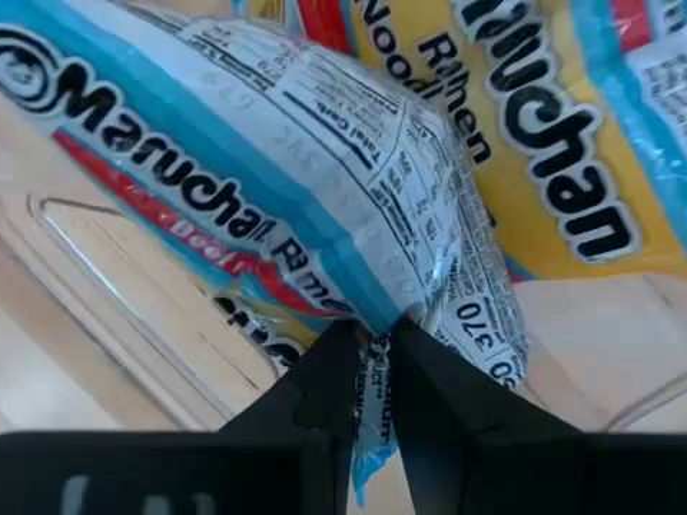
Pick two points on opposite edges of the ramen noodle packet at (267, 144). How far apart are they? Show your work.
Real span ~ 5.3 cm
Edge pixels: (162, 241), (355, 63)
Apparent span = sqrt((355 - 162)**2 + (241 - 63)**2) = 263 px
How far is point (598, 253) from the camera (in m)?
0.099
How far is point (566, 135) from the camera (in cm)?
9.0
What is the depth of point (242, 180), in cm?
8.1
